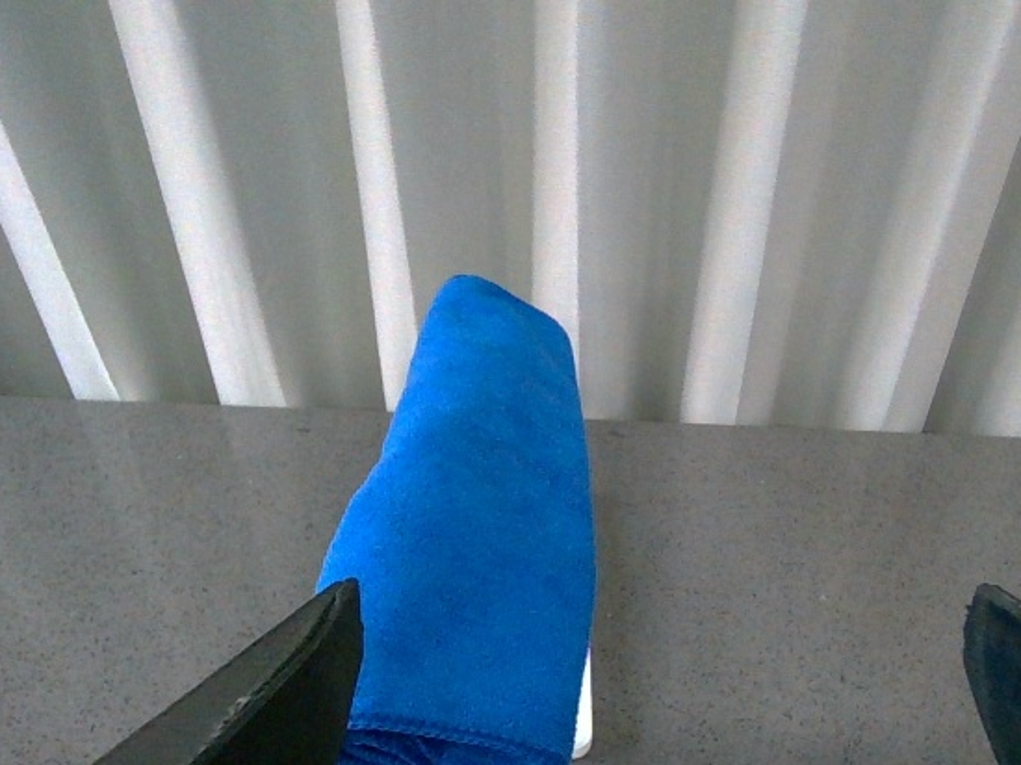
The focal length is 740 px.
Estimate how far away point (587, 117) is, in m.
0.550
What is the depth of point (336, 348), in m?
0.713
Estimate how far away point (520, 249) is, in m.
0.642
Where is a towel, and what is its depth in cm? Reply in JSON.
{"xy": [481, 539], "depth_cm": 31.3}
